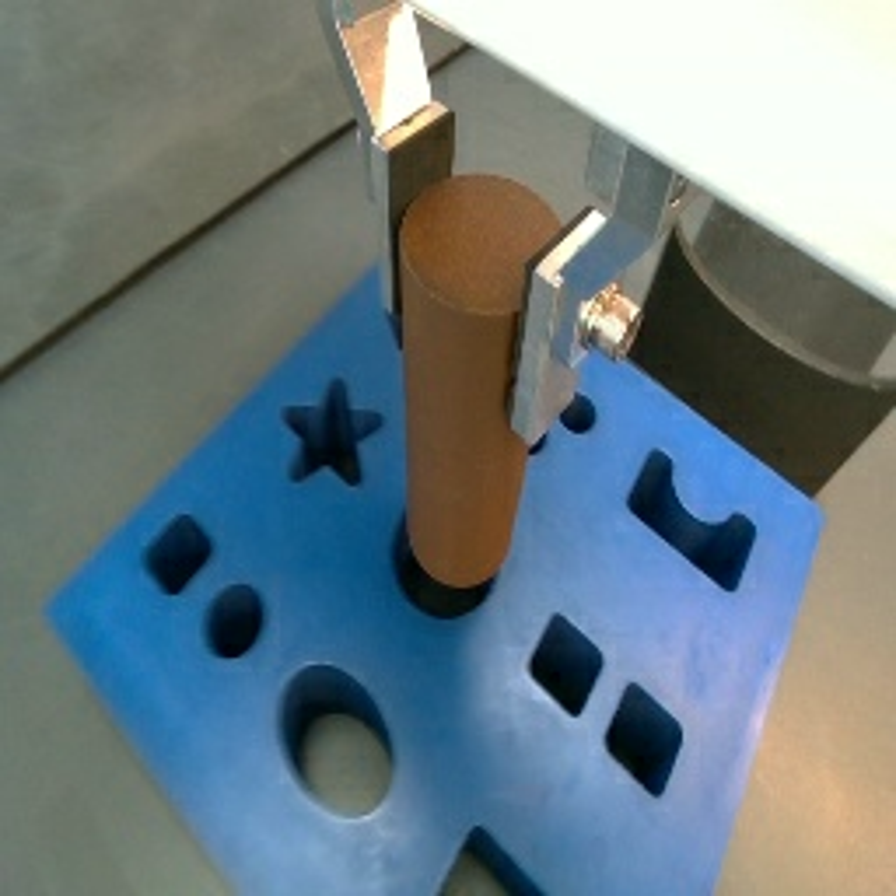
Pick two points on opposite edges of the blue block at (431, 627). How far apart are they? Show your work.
Actual span ≈ 24.7 cm
Edge pixels: (128, 523), (754, 738)
Apparent span = √((754 - 128)² + (738 - 523)²) = 662 px
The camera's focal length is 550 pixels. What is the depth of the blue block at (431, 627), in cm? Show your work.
Depth = focal length · actual span / apparent span = 550 · 24.7 / 662 = 20.5 cm
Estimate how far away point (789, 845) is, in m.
0.226
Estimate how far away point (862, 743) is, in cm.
24.6
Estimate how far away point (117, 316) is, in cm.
33.8
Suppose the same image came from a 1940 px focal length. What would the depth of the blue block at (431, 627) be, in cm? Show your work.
Depth = focal length · actual span / apparent span = 1940 · 24.7 / 662 = 72.4 cm
